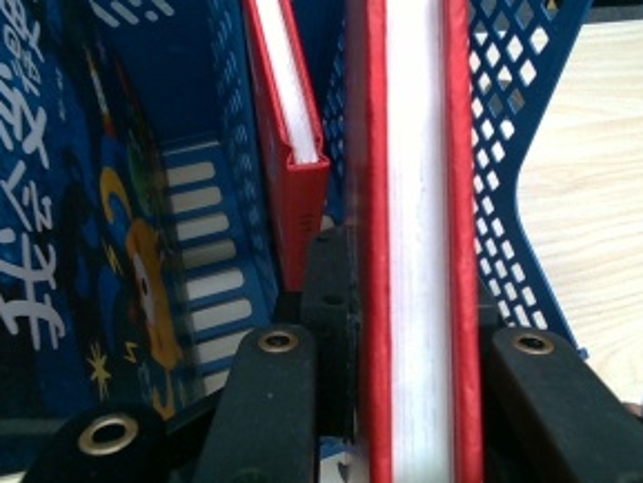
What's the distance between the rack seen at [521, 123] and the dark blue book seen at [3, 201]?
Roughly 26.6 cm.
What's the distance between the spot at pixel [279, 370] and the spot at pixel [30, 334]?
Roughly 8.0 cm.
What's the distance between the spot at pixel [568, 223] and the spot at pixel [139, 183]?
Roughly 35.4 cm.
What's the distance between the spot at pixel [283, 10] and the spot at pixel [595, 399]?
Roughly 13.2 cm.
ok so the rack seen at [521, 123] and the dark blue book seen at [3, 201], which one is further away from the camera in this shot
The rack.
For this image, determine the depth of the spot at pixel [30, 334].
Roughly 11.7 cm.
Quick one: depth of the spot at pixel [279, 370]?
Roughly 6.9 cm.
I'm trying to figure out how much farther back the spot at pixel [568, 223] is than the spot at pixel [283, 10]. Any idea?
Roughly 27.5 cm.
